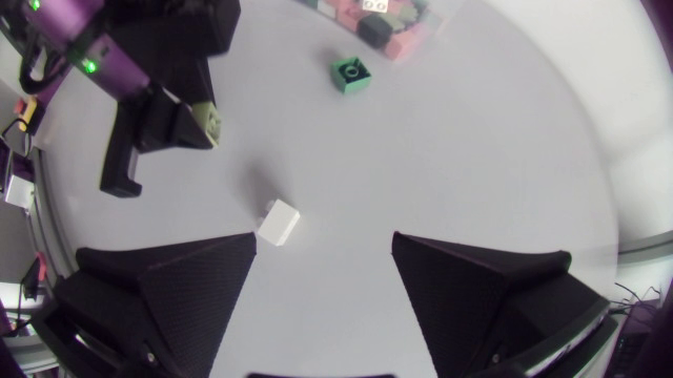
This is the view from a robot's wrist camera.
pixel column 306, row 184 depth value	0.217 metres
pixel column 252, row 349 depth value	0.173 metres
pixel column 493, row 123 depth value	0.252 metres
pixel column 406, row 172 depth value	0.226 metres
